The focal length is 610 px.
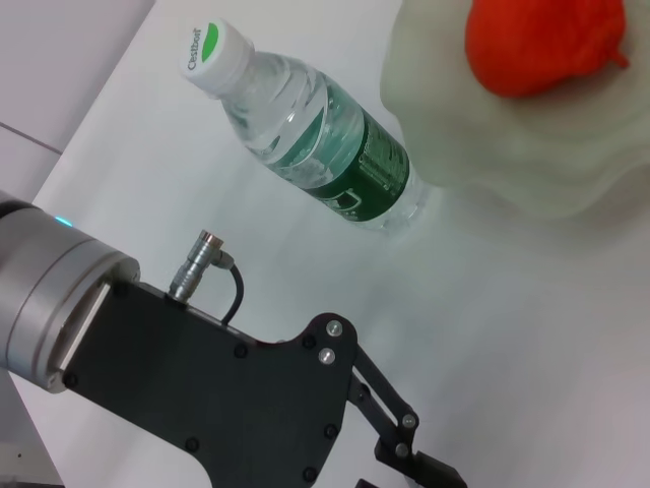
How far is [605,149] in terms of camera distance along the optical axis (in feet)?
1.115

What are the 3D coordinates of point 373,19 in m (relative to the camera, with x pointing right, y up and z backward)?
(0.033, 0.178, -0.488)

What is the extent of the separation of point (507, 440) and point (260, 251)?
23.3cm

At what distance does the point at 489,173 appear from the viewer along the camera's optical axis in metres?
0.328

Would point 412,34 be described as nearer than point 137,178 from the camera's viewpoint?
Yes

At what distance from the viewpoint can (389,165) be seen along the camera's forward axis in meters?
0.360

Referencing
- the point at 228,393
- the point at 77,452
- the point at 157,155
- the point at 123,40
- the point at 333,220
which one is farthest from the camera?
the point at 123,40

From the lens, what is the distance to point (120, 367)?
217 millimetres

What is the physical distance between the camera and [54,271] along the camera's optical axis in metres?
0.210

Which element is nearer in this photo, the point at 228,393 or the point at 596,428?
the point at 228,393

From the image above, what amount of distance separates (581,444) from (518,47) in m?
0.207

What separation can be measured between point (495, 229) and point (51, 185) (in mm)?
538

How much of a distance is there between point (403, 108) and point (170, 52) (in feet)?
1.233

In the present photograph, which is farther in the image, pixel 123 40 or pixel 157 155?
pixel 123 40

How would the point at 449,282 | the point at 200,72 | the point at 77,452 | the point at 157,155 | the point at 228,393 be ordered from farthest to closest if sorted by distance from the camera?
the point at 157,155
the point at 77,452
the point at 449,282
the point at 200,72
the point at 228,393

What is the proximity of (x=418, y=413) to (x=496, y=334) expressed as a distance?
63 mm

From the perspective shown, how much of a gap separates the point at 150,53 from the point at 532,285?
1.667 feet

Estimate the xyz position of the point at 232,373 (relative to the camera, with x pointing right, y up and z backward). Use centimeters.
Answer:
(-3.5, -4.5, -21.6)

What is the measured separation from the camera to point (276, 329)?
438 mm

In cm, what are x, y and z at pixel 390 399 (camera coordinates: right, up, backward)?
(2.3, -6.1, -24.5)

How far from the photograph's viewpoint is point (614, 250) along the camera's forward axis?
0.321 meters

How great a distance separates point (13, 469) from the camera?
4.817ft

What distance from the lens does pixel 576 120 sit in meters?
0.356
